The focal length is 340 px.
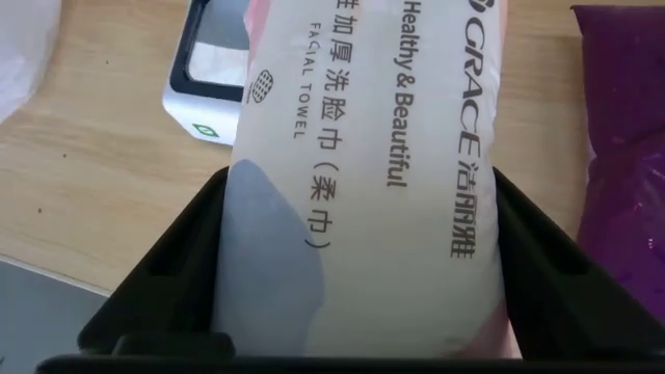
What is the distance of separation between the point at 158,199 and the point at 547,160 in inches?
12.30

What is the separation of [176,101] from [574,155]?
0.966 feet

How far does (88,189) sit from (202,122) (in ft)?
0.477

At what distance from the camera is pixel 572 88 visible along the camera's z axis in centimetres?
26.5

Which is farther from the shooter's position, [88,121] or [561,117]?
[88,121]

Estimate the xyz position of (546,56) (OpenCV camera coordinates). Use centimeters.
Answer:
(17.5, -10.5, 27.7)

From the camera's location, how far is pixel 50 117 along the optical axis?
0.351 metres

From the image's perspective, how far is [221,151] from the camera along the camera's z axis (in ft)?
0.974

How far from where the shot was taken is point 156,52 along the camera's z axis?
13.76 inches

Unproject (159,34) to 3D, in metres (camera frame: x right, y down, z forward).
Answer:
(-0.179, -0.157, 0.356)

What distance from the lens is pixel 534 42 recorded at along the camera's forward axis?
0.283 metres

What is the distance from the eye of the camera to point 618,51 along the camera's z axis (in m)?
0.230

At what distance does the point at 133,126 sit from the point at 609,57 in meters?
0.390

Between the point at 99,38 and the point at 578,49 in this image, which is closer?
the point at 578,49

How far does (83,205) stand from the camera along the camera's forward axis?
0.309 meters

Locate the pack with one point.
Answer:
[363, 178]

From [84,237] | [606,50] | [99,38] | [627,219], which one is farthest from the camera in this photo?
[99,38]

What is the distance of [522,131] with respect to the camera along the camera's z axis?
0.259 m

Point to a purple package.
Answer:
[623, 156]
